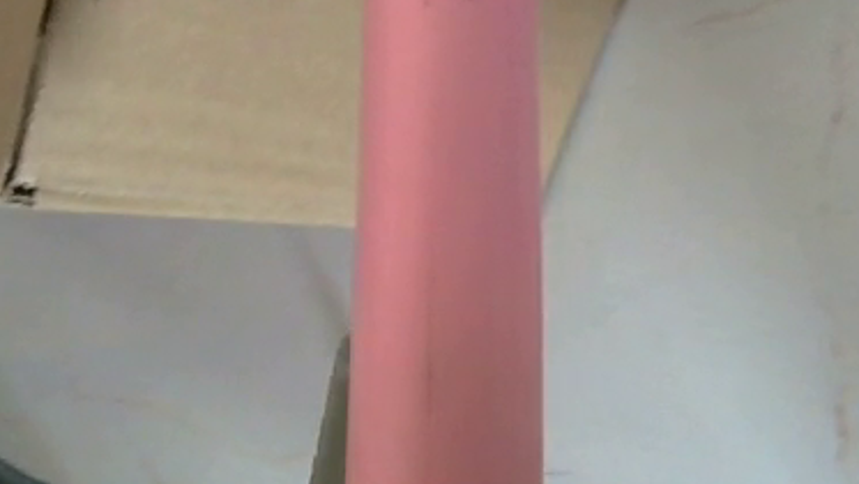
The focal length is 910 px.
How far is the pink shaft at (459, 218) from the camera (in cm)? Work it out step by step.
Real size: about 1.3 cm
Edge pixels: (358, 218), (540, 218)
Size in pixels = 540 - 358 = 182 px
Depth = focal length * real size / size in pixels = 910 * 1.3 / 182 = 6.5 cm
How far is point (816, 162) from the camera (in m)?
0.224
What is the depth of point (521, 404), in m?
0.062
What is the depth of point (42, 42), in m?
0.135
